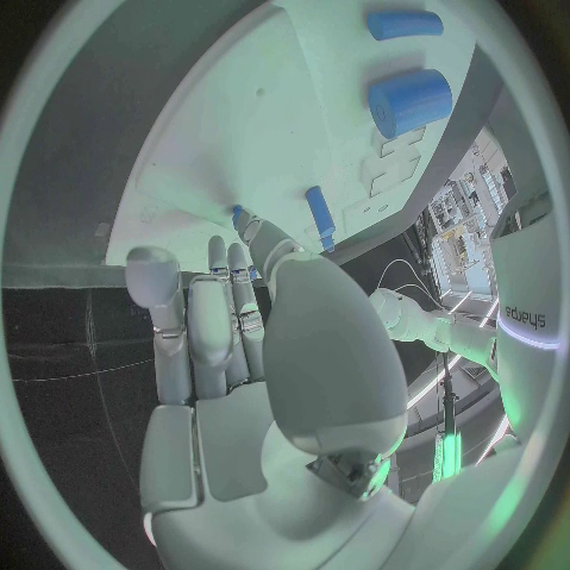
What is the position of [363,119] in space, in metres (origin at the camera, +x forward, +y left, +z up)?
(0.097, -0.066, 0.109)

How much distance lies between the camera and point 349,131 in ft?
0.349

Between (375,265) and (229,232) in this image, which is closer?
(229,232)

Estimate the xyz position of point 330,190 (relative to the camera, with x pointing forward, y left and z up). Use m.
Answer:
(0.177, -0.055, 0.091)

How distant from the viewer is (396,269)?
692 mm

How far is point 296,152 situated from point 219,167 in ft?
0.198

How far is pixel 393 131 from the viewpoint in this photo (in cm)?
7.7

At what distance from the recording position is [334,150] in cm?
12.3

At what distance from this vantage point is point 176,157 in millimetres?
70

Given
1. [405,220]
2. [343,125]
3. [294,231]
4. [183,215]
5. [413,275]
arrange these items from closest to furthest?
[343,125] < [183,215] < [294,231] < [405,220] < [413,275]

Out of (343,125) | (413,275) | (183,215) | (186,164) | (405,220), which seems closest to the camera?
(186,164)

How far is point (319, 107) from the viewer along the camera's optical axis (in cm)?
8.3

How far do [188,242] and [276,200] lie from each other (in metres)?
0.110

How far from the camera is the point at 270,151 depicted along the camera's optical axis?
10.0 cm

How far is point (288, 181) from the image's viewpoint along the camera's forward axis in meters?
0.137

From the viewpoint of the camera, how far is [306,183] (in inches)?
5.85

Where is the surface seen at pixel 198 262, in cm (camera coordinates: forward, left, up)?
(21.5, 12.8, 2.7)

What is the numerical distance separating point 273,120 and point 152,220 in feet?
0.408

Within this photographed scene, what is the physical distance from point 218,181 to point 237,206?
1.20 inches

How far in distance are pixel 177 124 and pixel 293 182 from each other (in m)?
0.107

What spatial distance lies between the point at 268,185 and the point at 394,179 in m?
0.158

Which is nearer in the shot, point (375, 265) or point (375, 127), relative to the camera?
point (375, 127)
